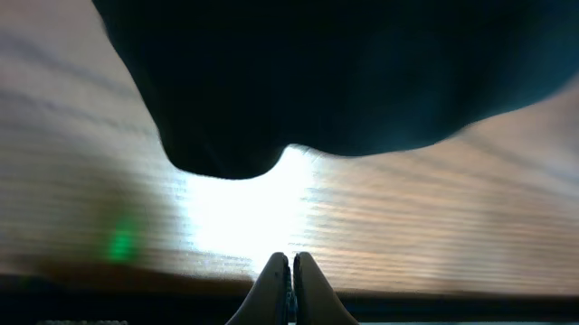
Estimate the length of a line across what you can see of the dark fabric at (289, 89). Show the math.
True span ≈ 19.7 cm
Edges: (139, 89), (557, 89)
Apparent span = 557 - 139 = 418 px
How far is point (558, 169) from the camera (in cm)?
17.7
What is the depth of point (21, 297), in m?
0.17
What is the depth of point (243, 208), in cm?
16.0
